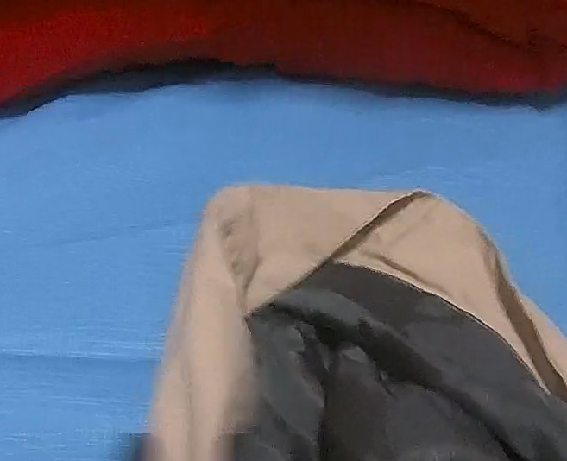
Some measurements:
the depth at the point at (550, 101)? Roughly is fine. Tell me briefly.
Estimated at 0.38 m.
Between the point at (67, 363) and the point at (550, 101), what's the distance? Roughly is fine. Tell me briefly.
Around 0.32 m.
Say the depth of the point at (343, 282). Roughly is fine. Tell me briefly.
Roughly 0.22 m.
I'd like to know which is nearer the camera: the point at (173, 26) or the point at (324, 236). Tell me briefly.
Should be the point at (324, 236).
What distance is the point at (553, 225) from the camera at? Roughly is fine. Tell me briefly.
About 0.30 m.
depth from camera for the point at (67, 363)
Roughly is fine. Tell me briefly.
0.22 m.
